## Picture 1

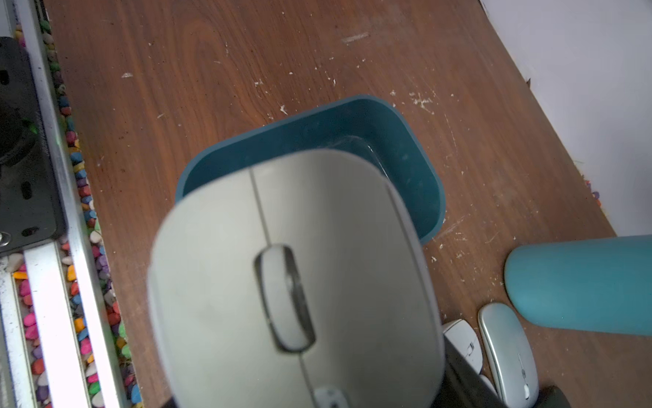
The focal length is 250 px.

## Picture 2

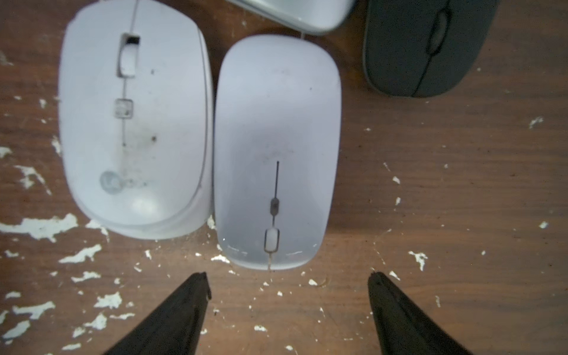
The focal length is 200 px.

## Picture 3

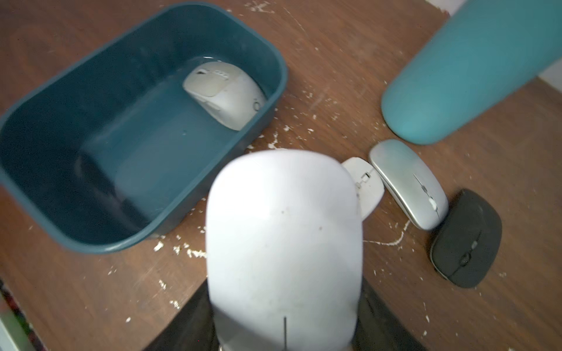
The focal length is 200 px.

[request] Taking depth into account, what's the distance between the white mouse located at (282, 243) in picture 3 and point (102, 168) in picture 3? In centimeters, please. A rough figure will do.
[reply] 25 centimetres
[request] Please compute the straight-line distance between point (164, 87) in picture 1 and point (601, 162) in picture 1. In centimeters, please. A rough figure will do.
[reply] 69 centimetres
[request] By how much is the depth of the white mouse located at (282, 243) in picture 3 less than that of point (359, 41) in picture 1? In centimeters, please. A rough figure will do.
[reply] 32 centimetres
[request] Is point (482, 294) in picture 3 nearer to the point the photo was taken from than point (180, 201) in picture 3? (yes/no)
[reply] no
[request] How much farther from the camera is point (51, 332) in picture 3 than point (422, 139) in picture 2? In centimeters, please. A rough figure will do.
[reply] 6 centimetres
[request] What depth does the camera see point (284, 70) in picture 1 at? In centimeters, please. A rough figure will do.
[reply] 33 centimetres
